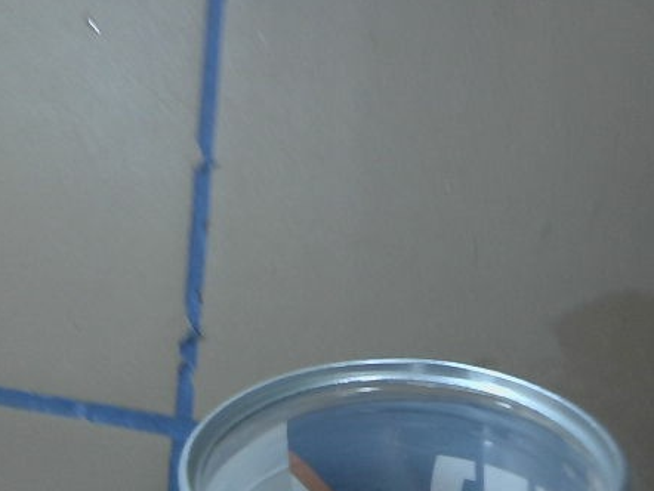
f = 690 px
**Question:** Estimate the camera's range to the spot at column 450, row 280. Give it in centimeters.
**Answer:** That's 29.7 cm.

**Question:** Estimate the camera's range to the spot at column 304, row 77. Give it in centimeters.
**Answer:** That's 32.8 cm.

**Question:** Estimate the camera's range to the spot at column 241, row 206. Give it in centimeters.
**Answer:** That's 33.7 cm.

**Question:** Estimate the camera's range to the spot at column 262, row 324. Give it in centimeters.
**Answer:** That's 33.0 cm.

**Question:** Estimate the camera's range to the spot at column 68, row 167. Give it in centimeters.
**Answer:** That's 37.8 cm.

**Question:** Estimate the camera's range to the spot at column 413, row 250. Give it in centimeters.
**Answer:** That's 30.4 cm.

